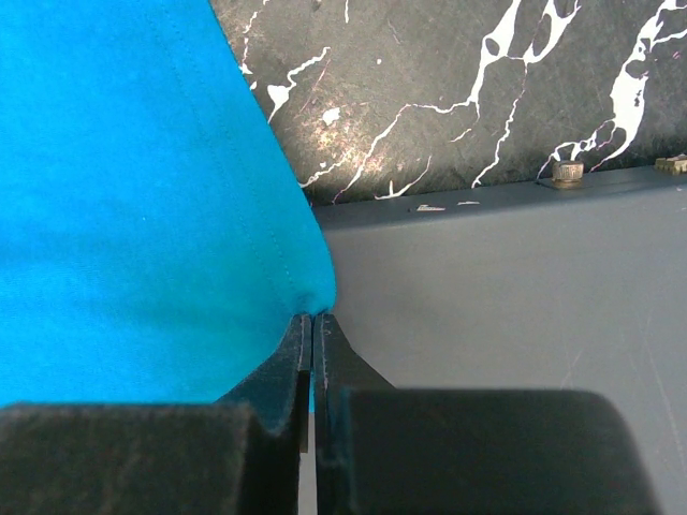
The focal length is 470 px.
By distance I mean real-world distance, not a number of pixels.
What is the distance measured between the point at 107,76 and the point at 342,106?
0.082 metres

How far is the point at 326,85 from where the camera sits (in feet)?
0.564

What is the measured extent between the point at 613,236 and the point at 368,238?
8.5 cm

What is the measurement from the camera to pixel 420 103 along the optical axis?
180mm

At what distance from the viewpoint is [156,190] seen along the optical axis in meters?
0.160

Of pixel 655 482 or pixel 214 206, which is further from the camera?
pixel 655 482

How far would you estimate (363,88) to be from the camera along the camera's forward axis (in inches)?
6.86

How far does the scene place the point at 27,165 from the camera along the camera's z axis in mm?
155

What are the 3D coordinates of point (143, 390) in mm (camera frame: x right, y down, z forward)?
(-74, 49, 167)

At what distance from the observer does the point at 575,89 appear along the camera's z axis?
188 mm

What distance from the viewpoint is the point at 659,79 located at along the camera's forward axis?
0.632 ft

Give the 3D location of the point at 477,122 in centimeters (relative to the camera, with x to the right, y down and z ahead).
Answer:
(5.2, -5.3, 18.6)

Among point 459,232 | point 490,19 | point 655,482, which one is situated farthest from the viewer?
point 655,482

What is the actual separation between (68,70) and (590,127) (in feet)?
0.646

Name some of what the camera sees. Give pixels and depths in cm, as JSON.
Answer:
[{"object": "dark grey board", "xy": [552, 299], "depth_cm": 16.6}]

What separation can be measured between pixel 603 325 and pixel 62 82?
207 mm

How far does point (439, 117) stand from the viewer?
0.599ft
